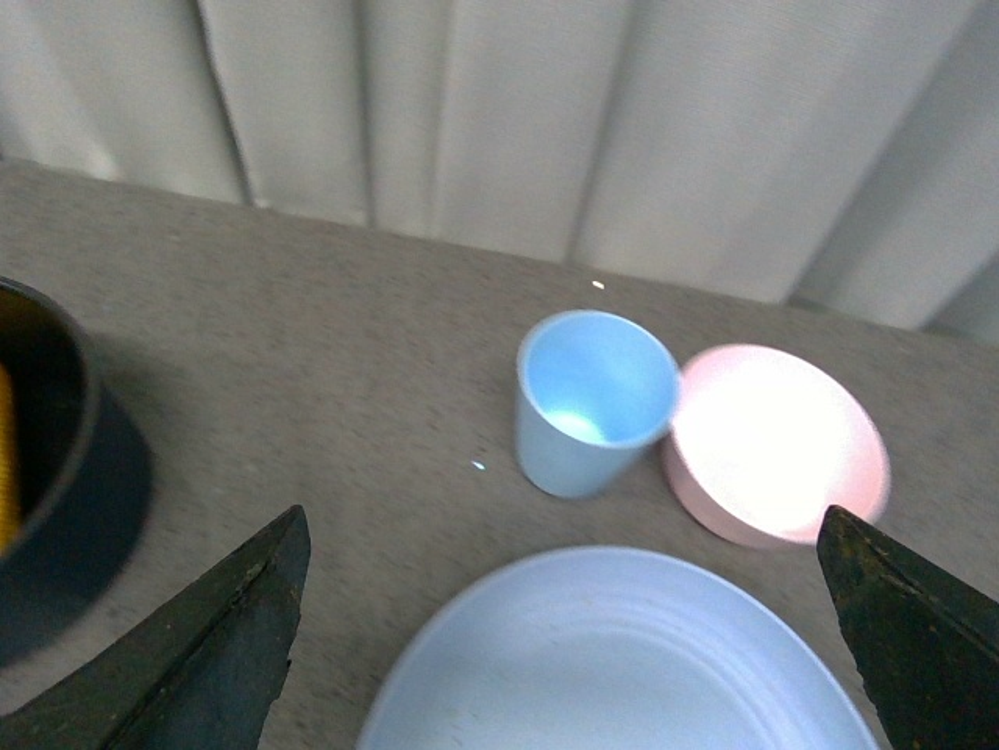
Project the fingertip-to-plate near x=581, y=647 vector onto the approach axis: how long is it in m? Return JSON.
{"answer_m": 0.114}
Give the along-axis distance from the fingertip plane to the corn. In m, please. Return JSON.
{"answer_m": 0.165}
To get the tool pointing straight at the plate near x=581, y=647, which way do I go and by how much in m? Return JSON. Count right and up as positive.
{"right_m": 0.030, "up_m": -0.183}
left or right of the gripper, the corn? Return JSON.
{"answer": "left"}
